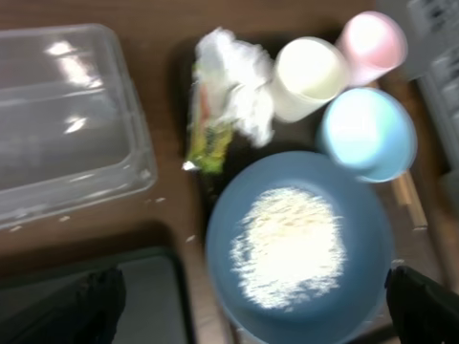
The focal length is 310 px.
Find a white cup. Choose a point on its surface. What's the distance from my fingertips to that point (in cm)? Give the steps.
Where the fingertips would meet: at (252, 282), depth ≈ 9.5 cm
White cup: at (312, 68), depth ≈ 35.5 cm
Ahead = object depth - fingertip depth = 35.5 - 9.5 = 26.0 cm
Right of the fingertips ≈ 6.6 cm
Down from the fingertips ≈ -15.3 cm
Distance = √(ahead² + right² + down²) = √(26.0² + 6.6² + (-15.3)²) = 30.9 cm
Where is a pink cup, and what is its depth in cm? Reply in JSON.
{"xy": [371, 44], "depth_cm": 39.5}
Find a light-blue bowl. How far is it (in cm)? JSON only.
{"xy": [366, 138], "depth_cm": 42.1}
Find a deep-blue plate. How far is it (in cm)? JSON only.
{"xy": [326, 320], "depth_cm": 33.9}
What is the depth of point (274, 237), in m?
0.36
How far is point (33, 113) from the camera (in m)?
0.33
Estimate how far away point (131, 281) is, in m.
0.32
